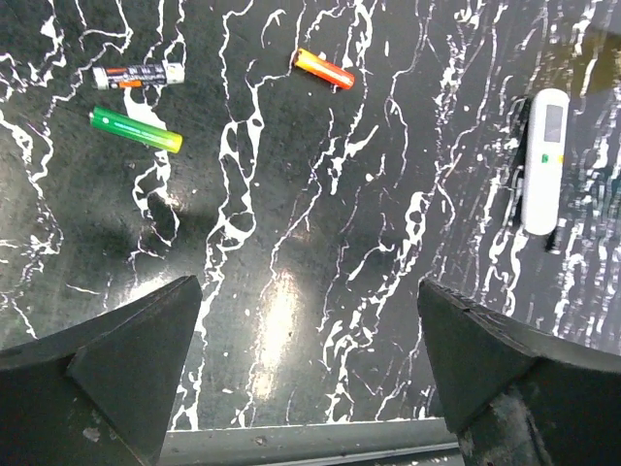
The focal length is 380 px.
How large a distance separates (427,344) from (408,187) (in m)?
0.19

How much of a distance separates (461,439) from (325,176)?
0.19 metres

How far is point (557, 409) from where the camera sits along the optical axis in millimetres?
65

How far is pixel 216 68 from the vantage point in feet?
0.71

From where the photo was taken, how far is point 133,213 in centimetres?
20.4

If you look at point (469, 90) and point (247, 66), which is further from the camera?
point (469, 90)

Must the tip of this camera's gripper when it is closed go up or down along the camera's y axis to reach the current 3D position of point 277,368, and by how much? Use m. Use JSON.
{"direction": "down", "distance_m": 0.074}

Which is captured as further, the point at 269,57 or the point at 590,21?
the point at 590,21

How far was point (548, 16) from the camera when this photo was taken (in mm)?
381

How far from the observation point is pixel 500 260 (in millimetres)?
397

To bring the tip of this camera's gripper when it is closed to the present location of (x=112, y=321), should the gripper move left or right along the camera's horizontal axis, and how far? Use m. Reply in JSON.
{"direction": "left", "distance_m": 0.048}

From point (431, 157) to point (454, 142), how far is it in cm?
3.2

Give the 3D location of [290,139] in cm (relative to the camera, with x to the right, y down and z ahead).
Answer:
(-1.4, -6.4, 24.8)

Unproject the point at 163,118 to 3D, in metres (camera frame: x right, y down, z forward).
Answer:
(-0.081, -0.064, 0.205)

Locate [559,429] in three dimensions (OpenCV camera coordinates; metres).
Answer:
(0.043, 0.034, 0.066)

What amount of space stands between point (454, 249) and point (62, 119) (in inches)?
12.40

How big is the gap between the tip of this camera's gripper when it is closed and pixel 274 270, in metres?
0.11

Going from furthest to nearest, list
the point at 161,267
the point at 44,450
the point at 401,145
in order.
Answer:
the point at 401,145 > the point at 161,267 > the point at 44,450

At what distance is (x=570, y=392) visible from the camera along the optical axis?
62mm

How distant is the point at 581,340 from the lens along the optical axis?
53.6cm

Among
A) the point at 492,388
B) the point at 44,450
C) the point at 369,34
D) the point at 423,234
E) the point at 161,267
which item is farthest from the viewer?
the point at 423,234

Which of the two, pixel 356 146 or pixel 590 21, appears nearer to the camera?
pixel 356 146

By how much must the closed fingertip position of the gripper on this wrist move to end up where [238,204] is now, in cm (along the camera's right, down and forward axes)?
(-4.4, -3.9, 8.6)

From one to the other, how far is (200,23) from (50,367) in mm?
202

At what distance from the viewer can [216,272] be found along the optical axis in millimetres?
234

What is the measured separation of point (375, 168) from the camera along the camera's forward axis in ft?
0.95
